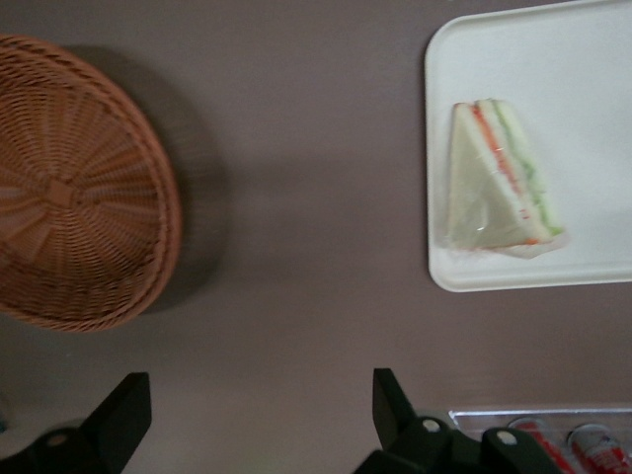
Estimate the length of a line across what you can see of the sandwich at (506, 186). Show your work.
Actual size ~ 14.2 cm
Edges: (506, 102), (506, 247)
Size in pixels = 247 - 102 = 145 px
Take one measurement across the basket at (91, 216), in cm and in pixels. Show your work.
Actual size ~ 26.9 cm
Edges: (90, 66), (90, 330)
Size in pixels = 330 - 66 = 264 px
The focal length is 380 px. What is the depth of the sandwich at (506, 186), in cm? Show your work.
Depth = focal length * actual size / size in pixels = 380 * 14.2 / 145 = 37.2 cm
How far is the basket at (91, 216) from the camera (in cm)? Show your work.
Depth = focal length * actual size / size in pixels = 380 * 26.9 / 264 = 38.7 cm
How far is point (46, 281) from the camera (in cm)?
44.5
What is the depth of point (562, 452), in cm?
47.2
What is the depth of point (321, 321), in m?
0.455
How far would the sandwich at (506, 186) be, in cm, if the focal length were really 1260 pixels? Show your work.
Depth = focal length * actual size / size in pixels = 1260 * 14.2 / 145 = 123.4 cm
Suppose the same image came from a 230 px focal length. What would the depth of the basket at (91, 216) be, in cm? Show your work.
Depth = focal length * actual size / size in pixels = 230 * 26.9 / 264 = 23.4 cm
